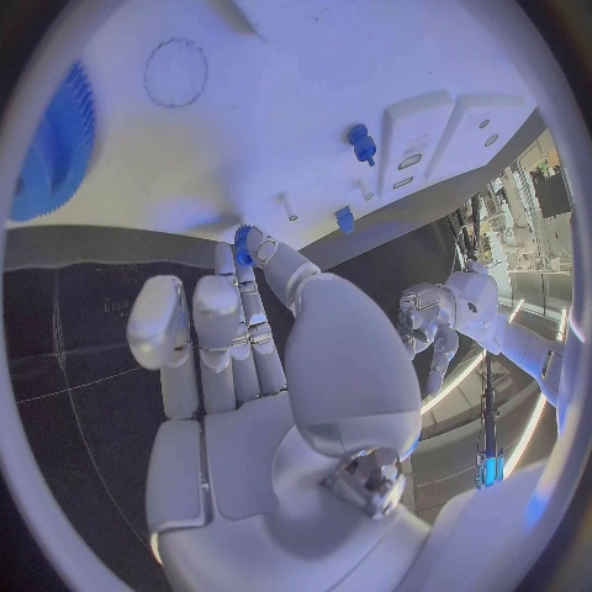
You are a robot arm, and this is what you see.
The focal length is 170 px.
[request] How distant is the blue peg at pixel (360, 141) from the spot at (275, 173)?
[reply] Around 2.3 inches.
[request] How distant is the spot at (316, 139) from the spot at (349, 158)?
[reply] Around 1.5 inches.
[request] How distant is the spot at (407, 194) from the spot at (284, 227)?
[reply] Around 7.4 inches.
